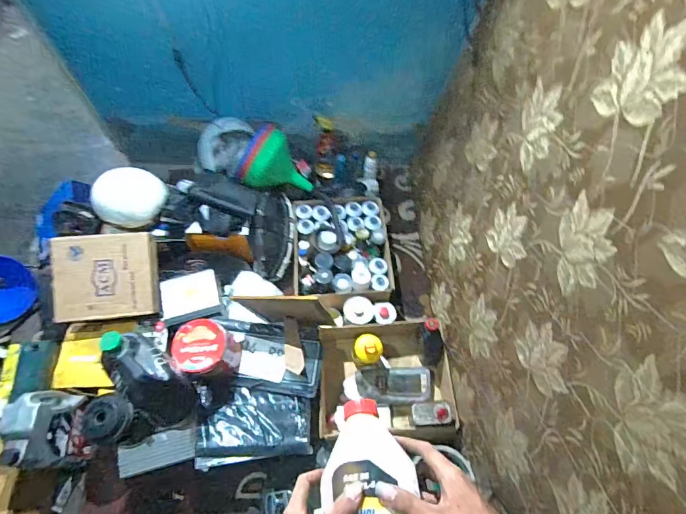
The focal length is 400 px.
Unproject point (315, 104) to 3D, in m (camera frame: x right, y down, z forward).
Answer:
(-0.110, -0.618, 1.606)

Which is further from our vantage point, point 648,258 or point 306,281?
point 306,281

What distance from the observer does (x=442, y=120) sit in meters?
1.338

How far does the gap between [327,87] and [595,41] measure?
3.482ft

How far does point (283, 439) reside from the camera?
1.141m

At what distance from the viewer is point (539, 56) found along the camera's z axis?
32.83 inches

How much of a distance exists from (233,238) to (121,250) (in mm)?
360

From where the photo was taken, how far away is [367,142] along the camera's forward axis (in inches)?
63.01

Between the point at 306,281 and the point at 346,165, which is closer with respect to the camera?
the point at 306,281

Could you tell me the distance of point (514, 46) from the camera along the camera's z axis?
93.0 cm

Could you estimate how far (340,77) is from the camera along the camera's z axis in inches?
60.30

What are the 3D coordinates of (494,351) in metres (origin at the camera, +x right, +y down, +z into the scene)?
(0.390, 0.245, 1.026)

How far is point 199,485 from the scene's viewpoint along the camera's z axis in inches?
48.28

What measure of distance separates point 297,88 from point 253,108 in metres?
0.205

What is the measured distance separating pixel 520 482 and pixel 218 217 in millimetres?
1159

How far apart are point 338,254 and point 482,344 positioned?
0.568m

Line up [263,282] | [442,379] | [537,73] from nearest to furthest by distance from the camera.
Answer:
1. [537,73]
2. [442,379]
3. [263,282]

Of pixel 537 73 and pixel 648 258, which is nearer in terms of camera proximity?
pixel 648 258

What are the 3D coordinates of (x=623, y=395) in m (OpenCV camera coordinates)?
(0.429, 0.212, 0.608)

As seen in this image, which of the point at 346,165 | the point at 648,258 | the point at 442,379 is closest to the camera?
the point at 648,258

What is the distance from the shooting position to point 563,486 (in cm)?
75.5

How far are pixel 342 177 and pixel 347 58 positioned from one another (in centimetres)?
45.5

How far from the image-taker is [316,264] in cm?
141.7
